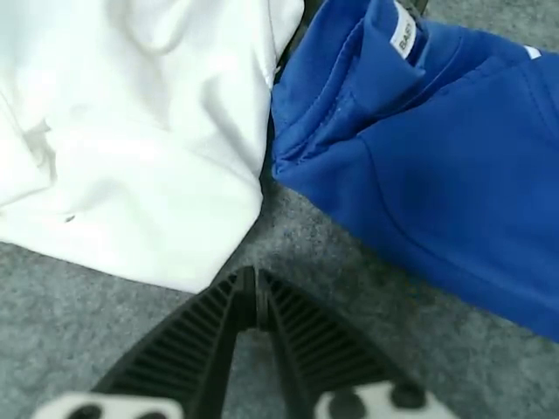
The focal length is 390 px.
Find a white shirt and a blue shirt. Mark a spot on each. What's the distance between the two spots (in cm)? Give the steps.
White shirt: at (132, 140), depth ≈ 12.7 cm
Blue shirt: at (437, 175), depth ≈ 14.7 cm
Difference in the image plane ≈ 10.6 cm
Depth difference = 14.7 − 12.7 = 2.0 cm
Total distance = √(difference in the image plane² + depth difference²) = √(10.6² + 2.0²) = 10.8 cm
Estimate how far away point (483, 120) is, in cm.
15.1
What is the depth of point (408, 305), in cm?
15.7
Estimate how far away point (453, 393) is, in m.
0.149
